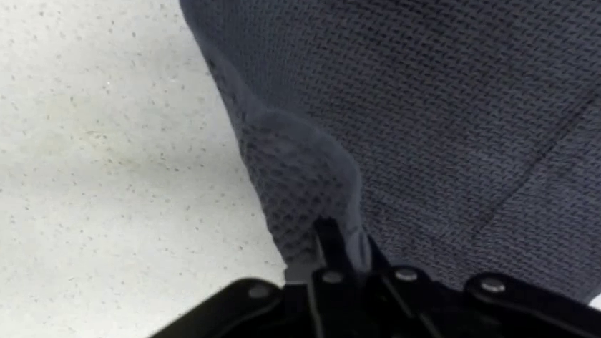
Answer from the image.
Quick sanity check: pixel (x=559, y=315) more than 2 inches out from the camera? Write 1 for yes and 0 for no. 1
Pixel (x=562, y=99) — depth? I'd say 11.0 inches.
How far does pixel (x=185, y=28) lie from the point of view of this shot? Roughly 11.1 inches from the viewpoint.
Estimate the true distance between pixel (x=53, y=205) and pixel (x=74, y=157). The distance is about 1.8 inches.
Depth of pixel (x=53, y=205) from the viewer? Its depth is about 13.7 inches.
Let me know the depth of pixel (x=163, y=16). Close to 11.0 inches.
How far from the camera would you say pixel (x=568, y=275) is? Its depth is about 13.0 inches.
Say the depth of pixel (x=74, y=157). Approximately 12.9 inches.
